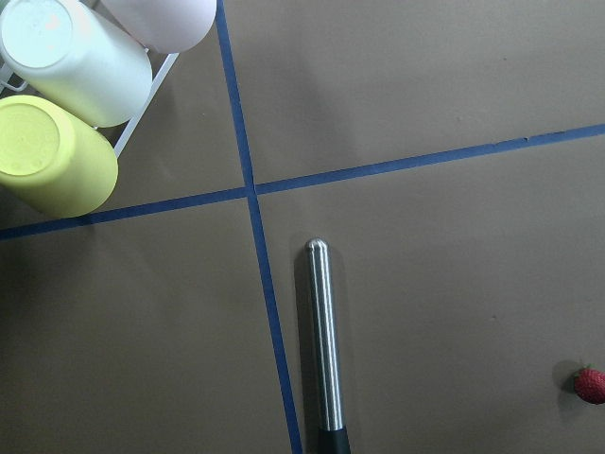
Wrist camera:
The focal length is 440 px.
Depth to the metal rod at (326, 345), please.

I'd estimate 401mm.

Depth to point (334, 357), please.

I'd estimate 402mm.

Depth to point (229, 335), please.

I'd estimate 416mm.

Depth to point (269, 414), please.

I'd estimate 417mm.

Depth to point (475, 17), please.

I'd estimate 413mm.

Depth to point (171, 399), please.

I'd estimate 416mm.

